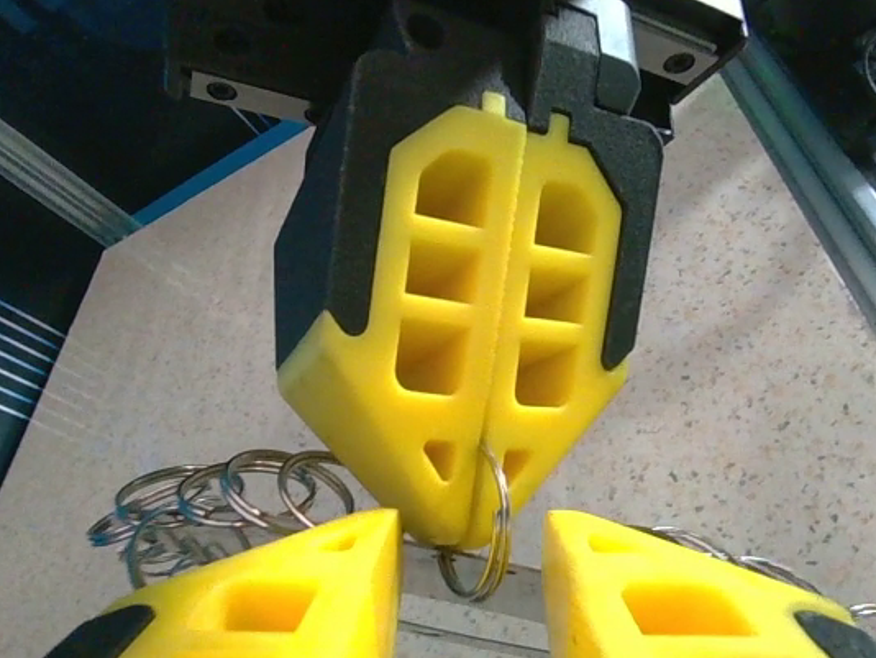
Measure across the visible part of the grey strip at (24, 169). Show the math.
Actual size: about 5.0 cm
Opposite edges: (13, 184), (39, 150)
Size in the image = sqrt((39 - 13)^2 + (184 - 150)^2) = 43 px
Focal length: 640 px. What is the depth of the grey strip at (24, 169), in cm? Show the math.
Depth = focal length * actual size / size in the image = 640 * 5.0 / 43 = 74.4 cm
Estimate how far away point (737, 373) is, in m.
0.290
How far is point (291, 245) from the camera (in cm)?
10.6
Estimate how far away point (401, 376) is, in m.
0.099
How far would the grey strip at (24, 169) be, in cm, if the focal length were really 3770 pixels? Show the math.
Depth = focal length * actual size / size in the image = 3770 * 5.0 / 43 = 438.4 cm
